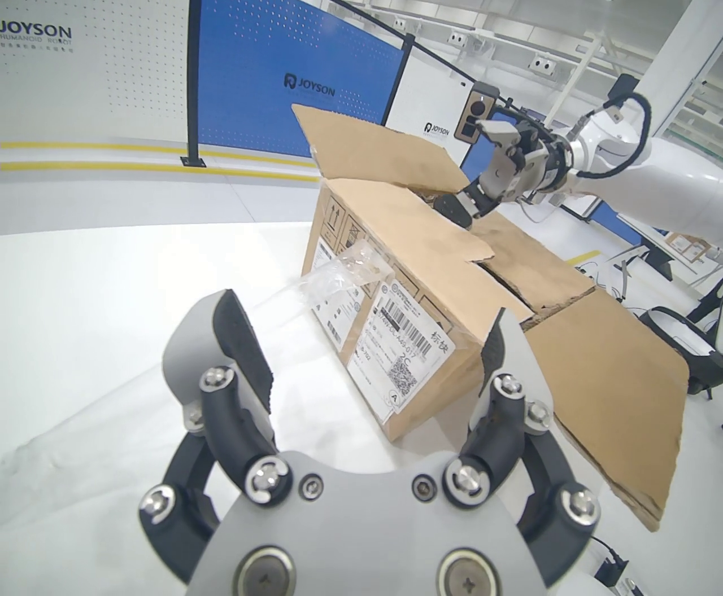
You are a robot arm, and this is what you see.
How much distance separates the camera from the spot at (569, 410)?
Answer:
0.5 ft
Is the spot at (243, 70) nearer to the camera than the spot at (245, 167), or the other way round?
Answer:
the spot at (243, 70)
How far is the spot at (608, 140) from where the picture was taken?
Answer:
1.0 ft
Give the depth of the spot at (424, 126) relative to the camera.
Answer:
8.6 ft
